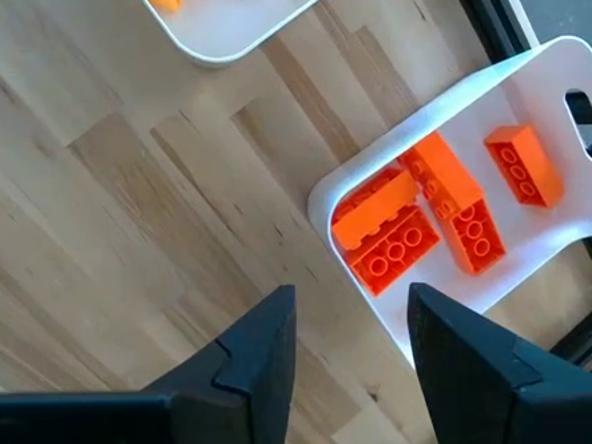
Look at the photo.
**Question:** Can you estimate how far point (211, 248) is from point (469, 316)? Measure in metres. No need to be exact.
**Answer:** 0.24 metres.

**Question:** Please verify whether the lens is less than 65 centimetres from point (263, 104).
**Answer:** Yes.

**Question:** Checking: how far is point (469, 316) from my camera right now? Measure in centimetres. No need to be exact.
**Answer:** 8 centimetres.

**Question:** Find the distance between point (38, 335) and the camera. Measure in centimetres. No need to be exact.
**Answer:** 29 centimetres.

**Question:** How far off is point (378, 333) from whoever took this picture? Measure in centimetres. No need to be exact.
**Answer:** 34 centimetres.

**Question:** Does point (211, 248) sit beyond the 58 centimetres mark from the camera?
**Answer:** No.

